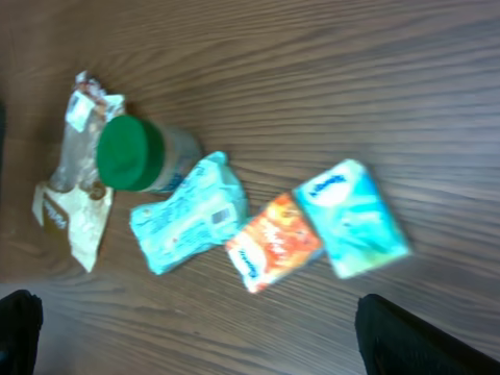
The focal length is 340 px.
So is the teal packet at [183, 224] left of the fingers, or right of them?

Pretty sure it's left.

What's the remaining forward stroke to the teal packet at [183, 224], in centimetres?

Estimated 20.6 centimetres.

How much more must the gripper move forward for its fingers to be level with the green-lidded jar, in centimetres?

The green-lidded jar: 19.0 centimetres.

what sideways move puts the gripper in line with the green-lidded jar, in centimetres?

From here, 4.7 centimetres to the left.

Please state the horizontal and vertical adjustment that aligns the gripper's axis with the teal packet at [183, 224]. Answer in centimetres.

Shift 2.2 centimetres to the left and 9.6 centimetres down.

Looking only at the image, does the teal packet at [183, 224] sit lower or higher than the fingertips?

The teal packet at [183, 224] is higher in the image.

